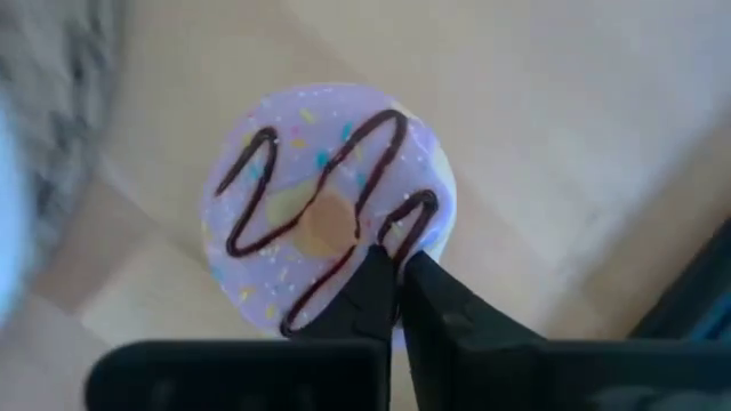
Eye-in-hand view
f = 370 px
Estimate how far from the lens the purple donut at (327, 206) is.
11.6 cm
How distant is the purple donut at (327, 206) from the surface at (85, 128)?
9.6 cm
Say whether the surface at (284, 247) is located less than 22 cm from the camera that shot this. Return a boolean.
True
How far is the surface at (62, 307) from me, looking through this camera?
14.3 cm
Does the surface at (85, 128) fall at a range of less than 18 cm from the camera? Return a boolean.
True
Any idea how far the surface at (110, 129) is from the surface at (62, 307)?
7.1 cm
How far does the surface at (692, 299) sit from the surface at (252, 72)?
22.7 cm
